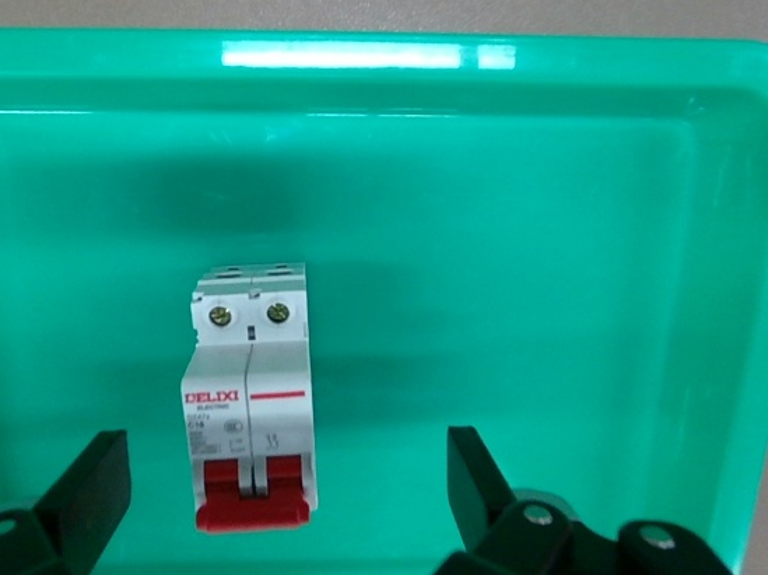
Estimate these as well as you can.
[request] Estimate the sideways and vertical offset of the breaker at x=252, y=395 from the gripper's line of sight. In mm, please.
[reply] 9 millimetres to the left / 18 millimetres up
